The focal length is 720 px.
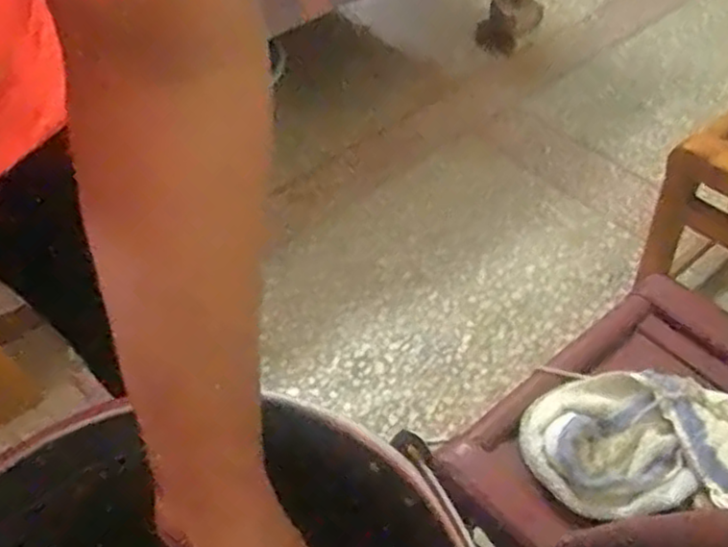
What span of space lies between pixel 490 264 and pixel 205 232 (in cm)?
95.8

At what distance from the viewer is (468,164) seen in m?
1.41

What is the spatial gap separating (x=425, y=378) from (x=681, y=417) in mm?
514

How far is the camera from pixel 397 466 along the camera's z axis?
1.342 feet

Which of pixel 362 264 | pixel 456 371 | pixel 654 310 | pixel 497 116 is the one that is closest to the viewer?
pixel 654 310

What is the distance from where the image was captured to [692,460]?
25.40 inches

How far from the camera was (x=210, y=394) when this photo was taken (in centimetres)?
36.8

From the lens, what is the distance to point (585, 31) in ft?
5.32

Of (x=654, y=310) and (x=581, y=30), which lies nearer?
(x=654, y=310)

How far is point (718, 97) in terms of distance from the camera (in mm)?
1399

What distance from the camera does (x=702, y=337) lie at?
763 mm

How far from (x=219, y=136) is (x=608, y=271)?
1009mm

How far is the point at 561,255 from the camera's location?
123.5 cm

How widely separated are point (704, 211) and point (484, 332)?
0.38 metres

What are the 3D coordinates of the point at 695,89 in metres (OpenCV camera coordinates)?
(0.656, -0.360, 1.412)

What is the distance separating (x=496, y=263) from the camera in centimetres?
126.0

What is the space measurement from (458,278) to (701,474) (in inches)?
26.49

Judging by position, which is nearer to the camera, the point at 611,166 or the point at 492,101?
the point at 611,166

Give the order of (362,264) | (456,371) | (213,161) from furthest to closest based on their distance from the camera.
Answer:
(362,264) > (456,371) > (213,161)

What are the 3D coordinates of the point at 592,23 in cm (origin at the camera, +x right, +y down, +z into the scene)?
(50.0, -54.0, 159.5)

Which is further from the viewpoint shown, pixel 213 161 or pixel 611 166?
pixel 611 166

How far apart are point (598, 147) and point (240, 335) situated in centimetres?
121.9

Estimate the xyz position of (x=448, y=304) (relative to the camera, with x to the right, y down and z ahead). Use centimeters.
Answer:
(14.4, 5.4, 120.0)
